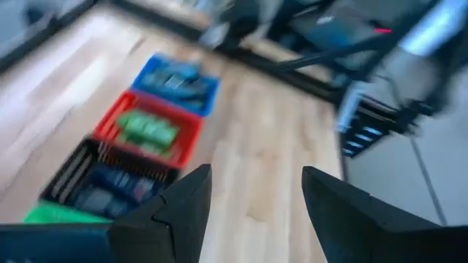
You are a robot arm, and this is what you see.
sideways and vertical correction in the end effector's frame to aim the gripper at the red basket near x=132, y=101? 20.0cm left; 3.5cm down
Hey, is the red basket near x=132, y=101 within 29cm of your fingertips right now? no
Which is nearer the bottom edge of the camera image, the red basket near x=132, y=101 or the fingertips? the fingertips
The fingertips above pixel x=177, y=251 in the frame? yes
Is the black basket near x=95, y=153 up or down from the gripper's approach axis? down
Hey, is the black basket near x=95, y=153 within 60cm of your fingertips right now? yes
